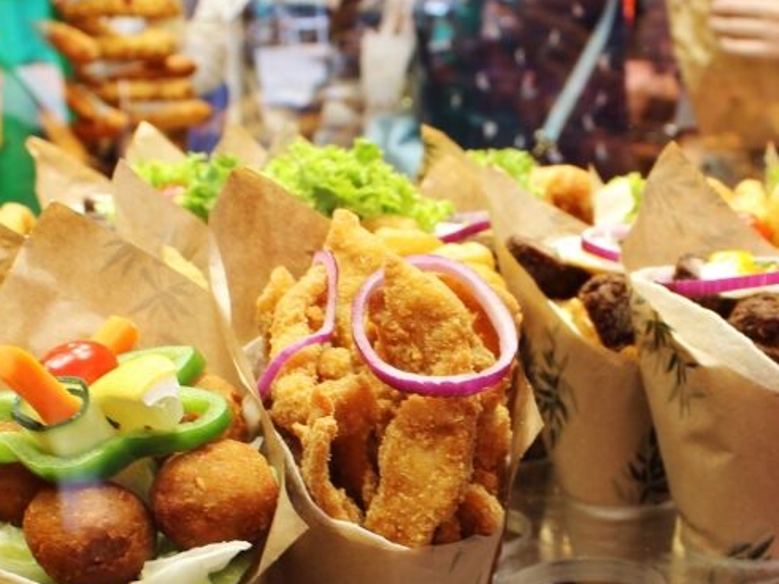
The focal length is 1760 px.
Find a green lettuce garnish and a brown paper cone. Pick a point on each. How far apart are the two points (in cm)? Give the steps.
Green lettuce garnish: pixel (353, 183), depth ≈ 70.2 cm
Brown paper cone: pixel (571, 364), depth ≈ 65.4 cm
Offset in the image plane ≈ 11.5 cm
Depth offset = 70.2 − 65.4 = 4.8 cm
Total distance = √(offset in the image plane² + depth offset²) = √(11.5² + 4.8²) = 12.5 cm
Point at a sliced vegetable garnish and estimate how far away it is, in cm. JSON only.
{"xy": [80, 462], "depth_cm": 48.8}
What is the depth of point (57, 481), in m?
0.489
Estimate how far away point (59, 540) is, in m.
0.482
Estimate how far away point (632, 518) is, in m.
0.686
